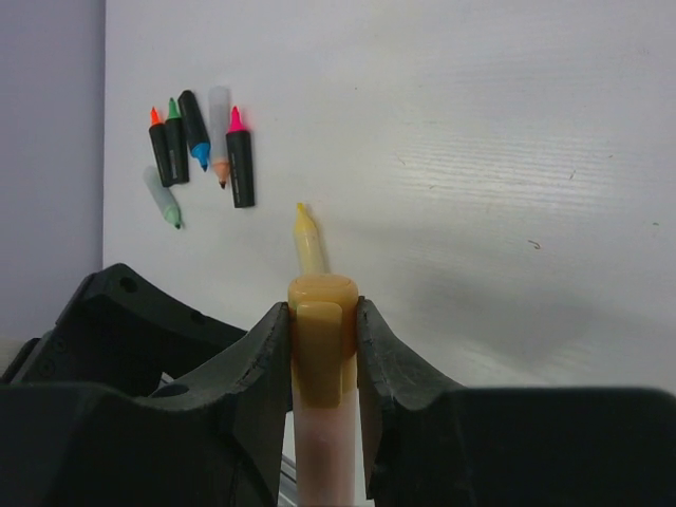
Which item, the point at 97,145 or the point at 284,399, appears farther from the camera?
the point at 97,145

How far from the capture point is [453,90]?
0.872ft

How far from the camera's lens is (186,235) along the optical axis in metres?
0.49

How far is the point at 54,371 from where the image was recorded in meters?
0.14

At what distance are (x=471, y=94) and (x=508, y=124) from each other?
32 mm

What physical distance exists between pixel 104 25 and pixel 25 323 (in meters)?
0.46

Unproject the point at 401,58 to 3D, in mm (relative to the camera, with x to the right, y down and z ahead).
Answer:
(43, -138, 289)

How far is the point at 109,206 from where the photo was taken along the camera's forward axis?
2.077 ft

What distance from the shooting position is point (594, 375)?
0.22 meters

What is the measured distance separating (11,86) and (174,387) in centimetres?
67.0

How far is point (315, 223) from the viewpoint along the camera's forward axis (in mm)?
353

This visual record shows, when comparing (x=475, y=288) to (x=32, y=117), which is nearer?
(x=475, y=288)

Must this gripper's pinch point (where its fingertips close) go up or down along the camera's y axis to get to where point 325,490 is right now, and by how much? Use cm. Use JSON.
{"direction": "down", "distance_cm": 7.0}

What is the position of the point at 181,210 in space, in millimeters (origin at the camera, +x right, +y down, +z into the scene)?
(-189, -54, 494)

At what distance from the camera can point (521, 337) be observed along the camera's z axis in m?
0.25

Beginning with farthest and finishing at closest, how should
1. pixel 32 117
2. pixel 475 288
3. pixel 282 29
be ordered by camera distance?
pixel 32 117, pixel 282 29, pixel 475 288

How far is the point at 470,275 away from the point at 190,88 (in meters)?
0.38

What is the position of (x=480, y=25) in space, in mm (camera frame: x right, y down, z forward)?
(85, -141, 252)

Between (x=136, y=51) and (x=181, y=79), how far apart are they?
126 millimetres

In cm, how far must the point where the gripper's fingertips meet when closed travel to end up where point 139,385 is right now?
9.0

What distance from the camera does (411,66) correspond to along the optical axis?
284 mm

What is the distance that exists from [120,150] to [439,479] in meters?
0.66

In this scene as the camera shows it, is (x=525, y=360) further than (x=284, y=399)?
Yes

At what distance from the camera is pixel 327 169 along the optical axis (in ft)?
1.11

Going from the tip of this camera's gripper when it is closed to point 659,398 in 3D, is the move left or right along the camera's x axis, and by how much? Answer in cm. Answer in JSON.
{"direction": "right", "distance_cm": 3.1}

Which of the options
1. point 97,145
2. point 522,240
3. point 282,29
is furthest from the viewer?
point 97,145

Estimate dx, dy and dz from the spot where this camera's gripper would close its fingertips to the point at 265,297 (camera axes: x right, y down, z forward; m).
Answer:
(-0.067, 0.020, 0.254)
